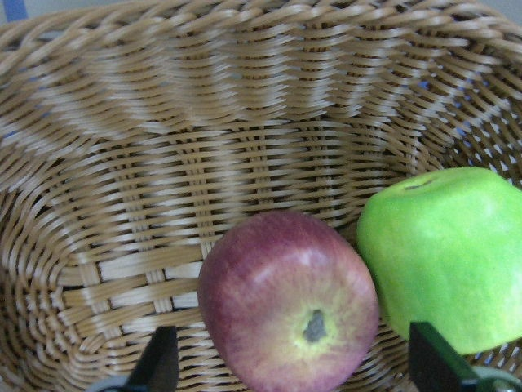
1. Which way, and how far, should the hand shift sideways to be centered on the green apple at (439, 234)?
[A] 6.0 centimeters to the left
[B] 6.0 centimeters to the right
[B]
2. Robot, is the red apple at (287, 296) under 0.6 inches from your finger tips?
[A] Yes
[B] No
[B]
